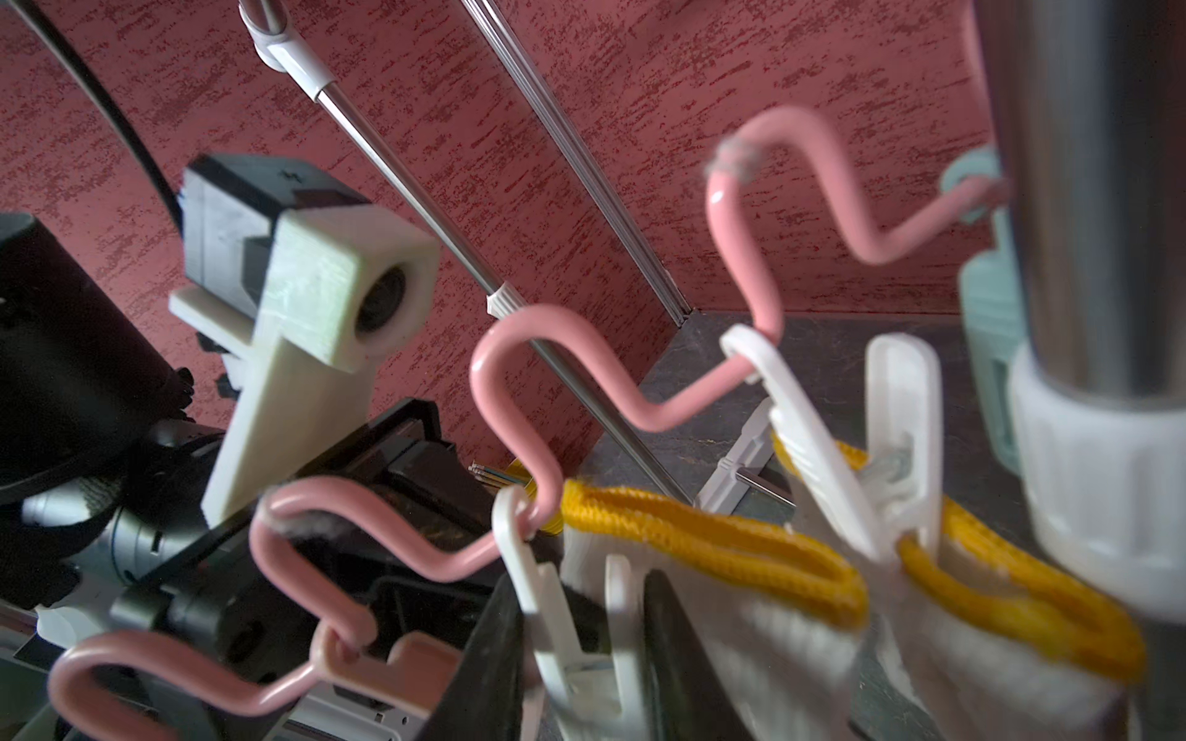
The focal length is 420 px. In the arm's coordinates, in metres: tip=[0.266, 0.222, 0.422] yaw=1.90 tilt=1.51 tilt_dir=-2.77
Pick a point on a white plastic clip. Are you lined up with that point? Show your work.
White plastic clip: pixel (536, 596)
Spot straight below the gripper: (588, 599)
Gap right in the image ≈ 0.001 m
Gap up in the image ≈ -0.009 m
Image right, in the arm's axes = (cos(yaw), sin(yaw)) = (cos(1.90), sin(1.90)) = (-0.323, 0.946)
Image up, in the arm's axes = (-sin(yaw), cos(yaw)) = (-0.946, -0.323)
Move = gap right × image right + gap up × image up = 0.001 × (-0.323, 0.946) + (-0.009) × (-0.946, -0.323) = (0.008, 0.004) m
New position = tip + move = (0.266, 0.222) + (0.008, 0.004) = (0.274, 0.226) m
Distance to move = √(0.008² + 0.004²) = 0.009 m
Lined up (within 0.02 m)? 0.009 < 0.02, so yes
